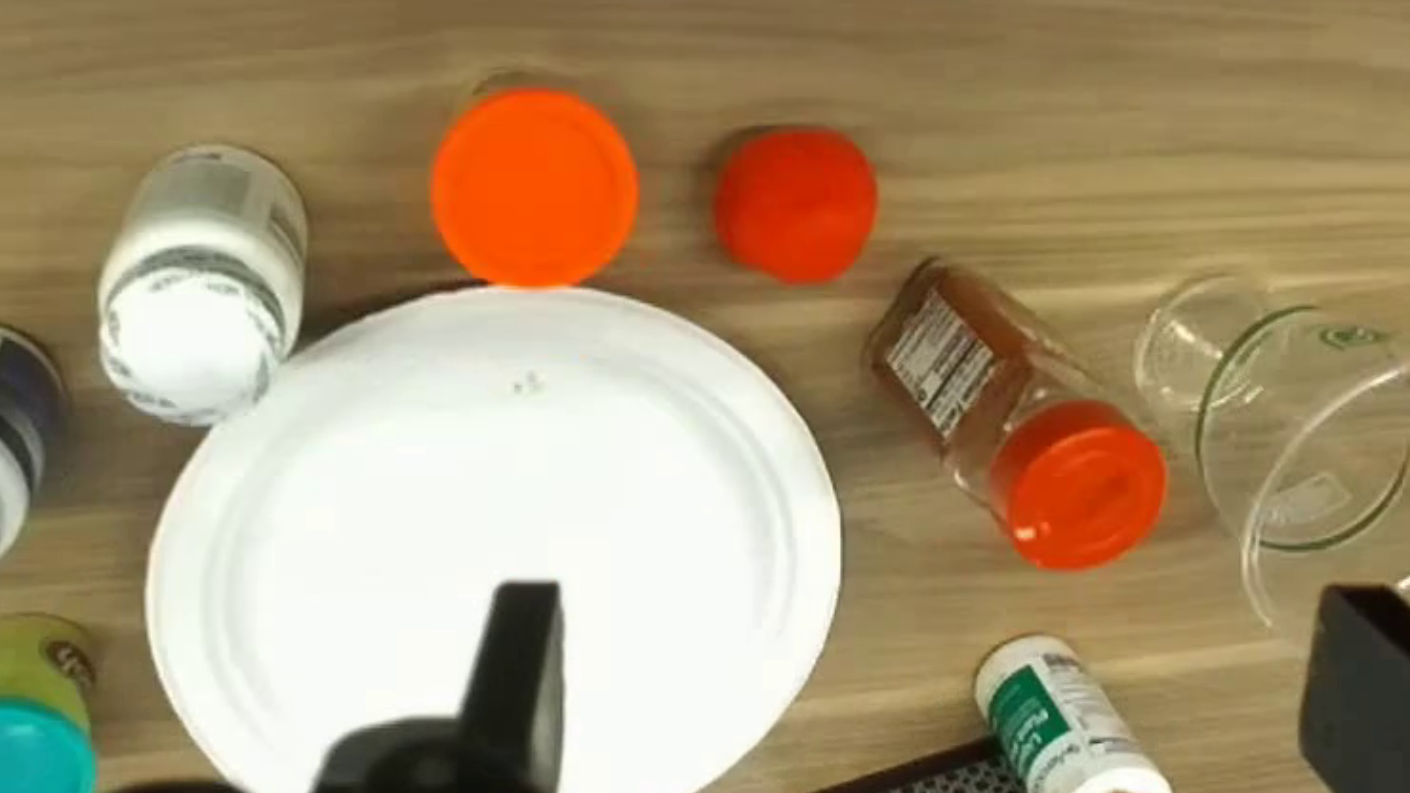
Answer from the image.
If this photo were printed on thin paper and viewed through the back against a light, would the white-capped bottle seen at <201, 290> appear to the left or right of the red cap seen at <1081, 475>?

Right

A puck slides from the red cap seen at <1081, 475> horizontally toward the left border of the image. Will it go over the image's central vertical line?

Yes

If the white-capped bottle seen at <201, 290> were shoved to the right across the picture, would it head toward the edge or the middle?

The middle

